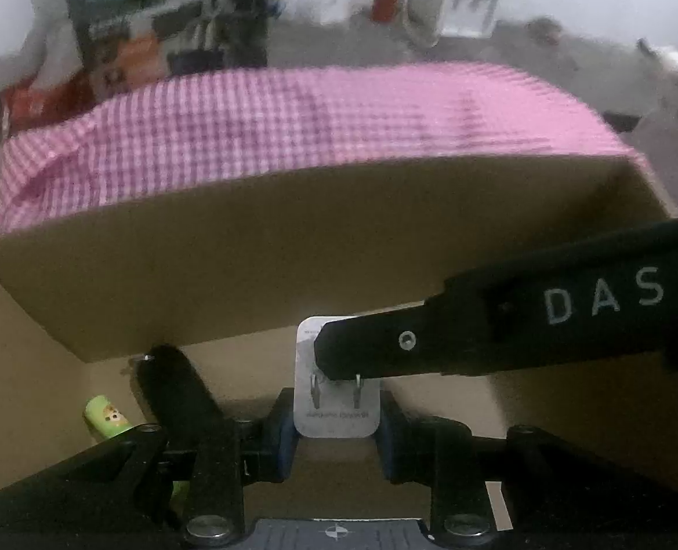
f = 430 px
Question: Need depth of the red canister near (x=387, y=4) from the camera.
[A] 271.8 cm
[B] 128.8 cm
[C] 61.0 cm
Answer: B

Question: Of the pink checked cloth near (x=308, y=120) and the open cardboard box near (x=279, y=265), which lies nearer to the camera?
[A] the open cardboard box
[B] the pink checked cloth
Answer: A

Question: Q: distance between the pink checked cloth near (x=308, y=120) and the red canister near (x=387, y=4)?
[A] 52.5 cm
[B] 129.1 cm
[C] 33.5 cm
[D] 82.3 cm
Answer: B

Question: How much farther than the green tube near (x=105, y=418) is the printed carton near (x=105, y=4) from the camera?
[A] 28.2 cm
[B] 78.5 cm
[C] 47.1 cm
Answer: C

